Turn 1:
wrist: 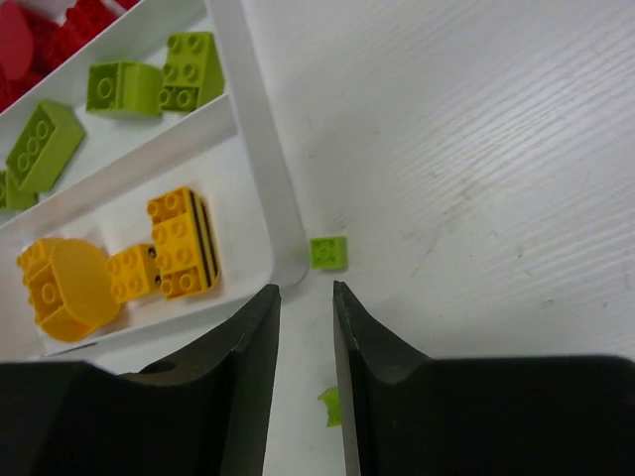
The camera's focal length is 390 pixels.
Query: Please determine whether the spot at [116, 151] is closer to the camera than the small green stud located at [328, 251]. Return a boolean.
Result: False
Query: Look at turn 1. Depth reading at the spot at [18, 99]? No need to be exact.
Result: 296 mm
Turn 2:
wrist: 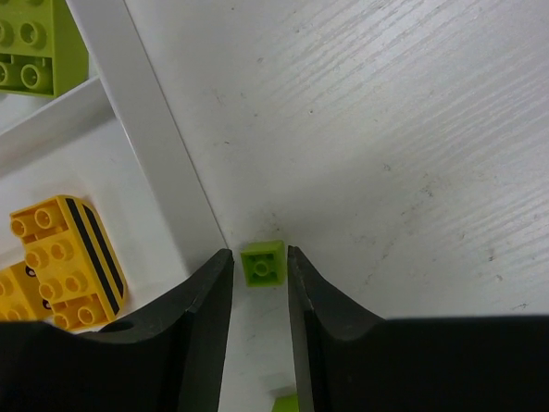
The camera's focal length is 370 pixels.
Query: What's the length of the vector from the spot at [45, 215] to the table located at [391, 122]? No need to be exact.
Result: 153 mm
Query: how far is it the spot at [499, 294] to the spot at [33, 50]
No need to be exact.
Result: 210 mm
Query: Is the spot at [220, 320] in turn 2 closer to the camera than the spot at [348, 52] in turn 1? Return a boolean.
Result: True
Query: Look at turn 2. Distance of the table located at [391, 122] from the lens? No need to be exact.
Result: 139 mm
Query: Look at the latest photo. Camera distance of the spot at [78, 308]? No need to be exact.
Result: 173 mm
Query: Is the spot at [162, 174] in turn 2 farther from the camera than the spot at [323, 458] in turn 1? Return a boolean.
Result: False
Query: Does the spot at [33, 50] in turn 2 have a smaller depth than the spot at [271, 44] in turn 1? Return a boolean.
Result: True
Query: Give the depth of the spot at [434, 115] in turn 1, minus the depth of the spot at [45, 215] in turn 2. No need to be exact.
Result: 25 mm
